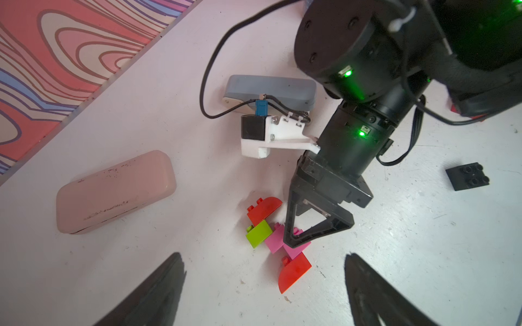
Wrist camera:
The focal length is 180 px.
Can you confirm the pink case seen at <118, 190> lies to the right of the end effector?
no
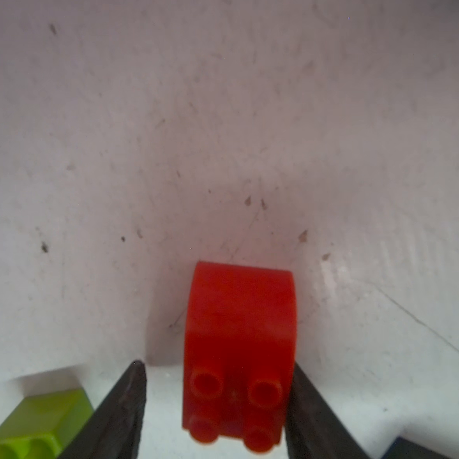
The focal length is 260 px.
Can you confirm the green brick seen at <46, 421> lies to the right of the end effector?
no
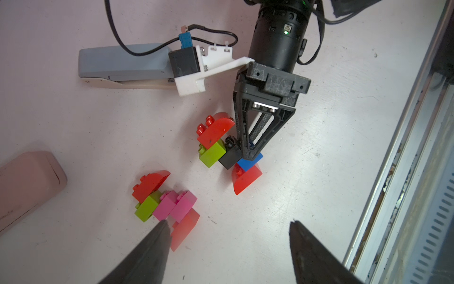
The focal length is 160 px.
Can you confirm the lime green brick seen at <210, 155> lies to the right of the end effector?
no
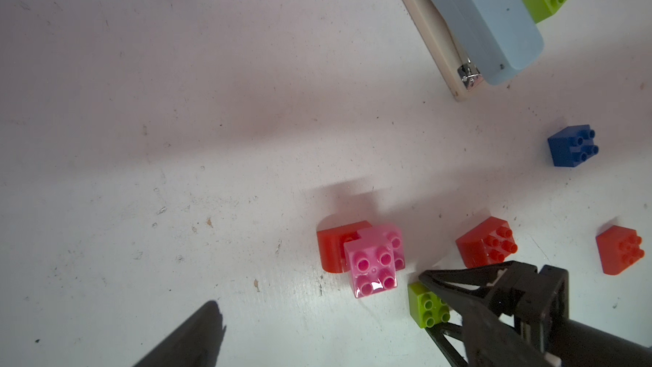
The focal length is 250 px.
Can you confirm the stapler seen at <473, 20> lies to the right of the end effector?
yes
